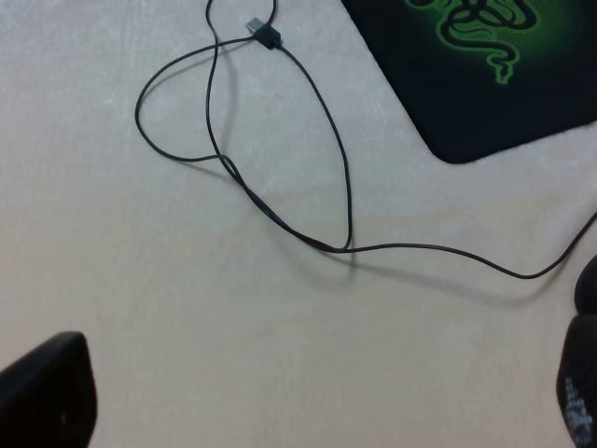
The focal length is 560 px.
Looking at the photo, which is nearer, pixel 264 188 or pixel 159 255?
pixel 159 255

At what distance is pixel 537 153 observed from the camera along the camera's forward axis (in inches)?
16.31

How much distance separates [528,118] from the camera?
1.411ft

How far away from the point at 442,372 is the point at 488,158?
0.540 ft

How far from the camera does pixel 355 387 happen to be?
1.081 feet

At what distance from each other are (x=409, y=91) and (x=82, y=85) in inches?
10.01

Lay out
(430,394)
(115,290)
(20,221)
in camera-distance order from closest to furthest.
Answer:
(430,394), (115,290), (20,221)

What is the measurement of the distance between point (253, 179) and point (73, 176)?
12.7 cm

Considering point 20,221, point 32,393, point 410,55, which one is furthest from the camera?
point 410,55

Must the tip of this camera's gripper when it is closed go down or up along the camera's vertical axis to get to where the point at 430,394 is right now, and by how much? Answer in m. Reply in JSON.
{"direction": "down", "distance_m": 0.066}

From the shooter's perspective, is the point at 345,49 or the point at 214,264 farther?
the point at 345,49

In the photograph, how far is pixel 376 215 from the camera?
387 mm

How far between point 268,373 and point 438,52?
0.293 m

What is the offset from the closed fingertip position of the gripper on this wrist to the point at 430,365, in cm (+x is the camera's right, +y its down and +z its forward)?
(7.2, 5.1, 21.3)

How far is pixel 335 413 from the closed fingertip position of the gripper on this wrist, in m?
0.213

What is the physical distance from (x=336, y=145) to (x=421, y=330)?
0.150 metres

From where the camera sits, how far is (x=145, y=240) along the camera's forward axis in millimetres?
377

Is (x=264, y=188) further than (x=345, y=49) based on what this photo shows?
No

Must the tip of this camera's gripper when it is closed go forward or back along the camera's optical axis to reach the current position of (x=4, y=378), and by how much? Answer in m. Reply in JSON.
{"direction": "back", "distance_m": 0.025}

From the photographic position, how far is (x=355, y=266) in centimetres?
36.8

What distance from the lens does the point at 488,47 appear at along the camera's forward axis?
46.6cm

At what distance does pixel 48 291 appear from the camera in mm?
359

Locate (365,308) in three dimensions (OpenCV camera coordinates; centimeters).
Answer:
(3.9, 5.1, 35.4)

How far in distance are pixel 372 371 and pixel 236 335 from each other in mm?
84

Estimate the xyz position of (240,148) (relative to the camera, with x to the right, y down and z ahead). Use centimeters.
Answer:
(-4.6, -5.8, 41.5)

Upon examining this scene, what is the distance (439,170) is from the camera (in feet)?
1.334

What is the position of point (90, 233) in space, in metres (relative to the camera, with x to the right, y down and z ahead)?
(-0.141, 0.004, 0.379)
